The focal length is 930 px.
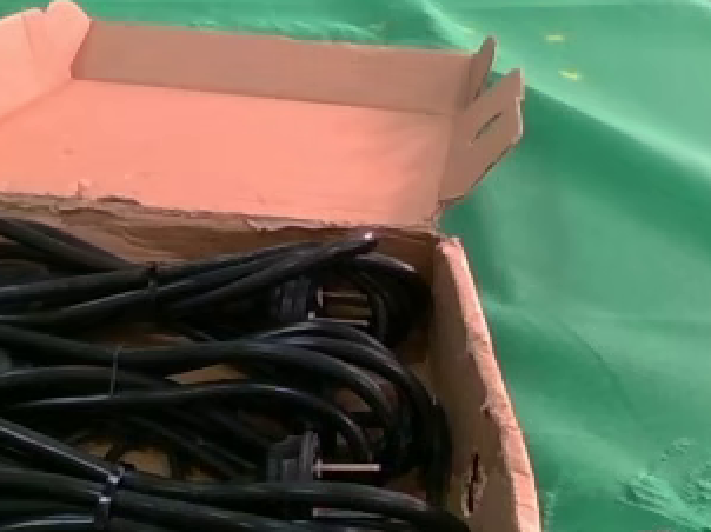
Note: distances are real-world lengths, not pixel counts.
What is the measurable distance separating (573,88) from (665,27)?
4.63 inches

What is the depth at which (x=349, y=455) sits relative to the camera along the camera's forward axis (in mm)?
287

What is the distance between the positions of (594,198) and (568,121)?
71 millimetres

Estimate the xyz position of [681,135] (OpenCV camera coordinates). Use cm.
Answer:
(16.9, -6.9, 49.0)

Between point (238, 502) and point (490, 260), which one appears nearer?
point (238, 502)

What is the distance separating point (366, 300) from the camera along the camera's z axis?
0.33 m

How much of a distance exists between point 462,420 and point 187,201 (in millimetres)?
162

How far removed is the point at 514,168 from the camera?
0.46 metres

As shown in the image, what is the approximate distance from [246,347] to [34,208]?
0.13 m

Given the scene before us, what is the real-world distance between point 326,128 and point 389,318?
0.568 feet

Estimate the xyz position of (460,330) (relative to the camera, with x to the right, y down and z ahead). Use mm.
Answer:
(33, 20, 301)

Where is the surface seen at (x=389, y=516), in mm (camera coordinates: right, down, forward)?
(9, 66, 253)

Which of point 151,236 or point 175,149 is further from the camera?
point 175,149

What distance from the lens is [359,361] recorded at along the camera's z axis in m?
0.29

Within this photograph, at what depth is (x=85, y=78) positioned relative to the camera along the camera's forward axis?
0.52 m

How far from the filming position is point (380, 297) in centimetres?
32.7

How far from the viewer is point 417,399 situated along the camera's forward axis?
0.29 m

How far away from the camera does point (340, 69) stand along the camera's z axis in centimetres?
50.6

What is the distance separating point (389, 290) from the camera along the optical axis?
32.7cm

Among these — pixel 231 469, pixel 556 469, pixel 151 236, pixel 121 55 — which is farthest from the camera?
pixel 121 55

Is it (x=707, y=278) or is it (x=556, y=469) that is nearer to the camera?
(x=556, y=469)

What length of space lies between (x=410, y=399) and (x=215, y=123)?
0.755ft

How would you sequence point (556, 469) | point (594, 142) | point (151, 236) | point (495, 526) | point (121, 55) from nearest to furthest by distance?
point (495, 526), point (556, 469), point (151, 236), point (594, 142), point (121, 55)
